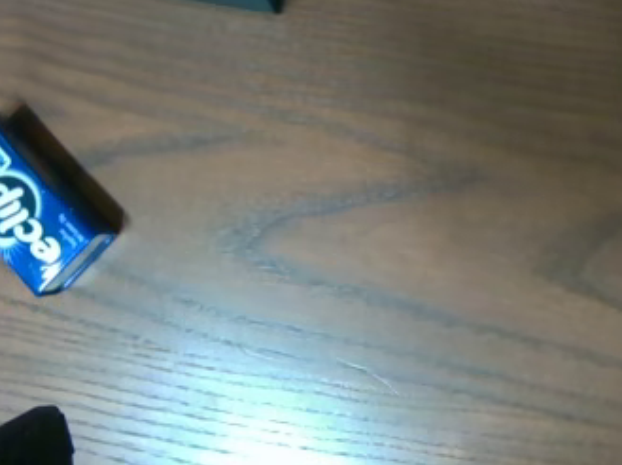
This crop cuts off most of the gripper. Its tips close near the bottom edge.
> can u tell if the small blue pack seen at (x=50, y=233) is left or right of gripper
left
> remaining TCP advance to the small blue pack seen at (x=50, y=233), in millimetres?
154
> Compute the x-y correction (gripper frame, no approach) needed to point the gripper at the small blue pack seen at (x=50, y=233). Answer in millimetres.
left by 129 / down by 35
